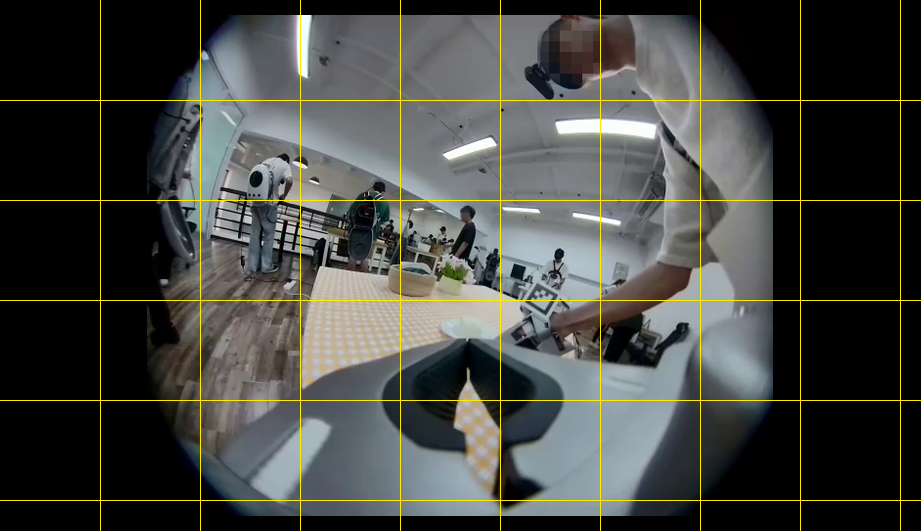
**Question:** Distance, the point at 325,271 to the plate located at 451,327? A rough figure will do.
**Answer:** Roughly 0.5 m.

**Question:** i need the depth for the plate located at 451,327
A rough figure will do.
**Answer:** I'd say 0.4 m.

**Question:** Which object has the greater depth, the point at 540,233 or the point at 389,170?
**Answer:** The point at 540,233 is more distant.

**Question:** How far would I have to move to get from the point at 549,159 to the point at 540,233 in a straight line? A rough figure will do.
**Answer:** My estimate is 2.8 m.

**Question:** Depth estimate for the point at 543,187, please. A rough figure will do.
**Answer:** 3.4 m, roughly.

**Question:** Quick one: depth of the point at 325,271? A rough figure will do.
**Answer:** Depth: 0.4 m.

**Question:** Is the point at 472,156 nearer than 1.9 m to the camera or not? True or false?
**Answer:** False

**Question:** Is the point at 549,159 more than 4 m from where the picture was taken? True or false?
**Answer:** False

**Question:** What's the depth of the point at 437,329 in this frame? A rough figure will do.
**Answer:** Roughly 0.4 m.

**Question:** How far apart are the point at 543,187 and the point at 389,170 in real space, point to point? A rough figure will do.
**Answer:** ~3.9 m

